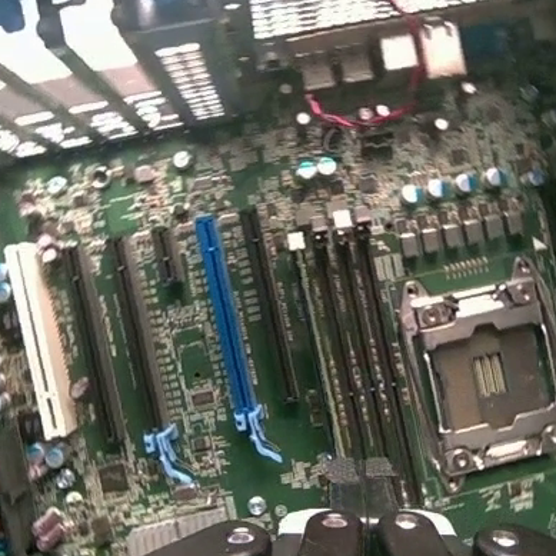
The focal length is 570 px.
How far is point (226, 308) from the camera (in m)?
0.255
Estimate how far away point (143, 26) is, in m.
0.156
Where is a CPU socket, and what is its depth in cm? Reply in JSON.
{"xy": [489, 378], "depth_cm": 27.2}
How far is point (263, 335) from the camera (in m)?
0.266
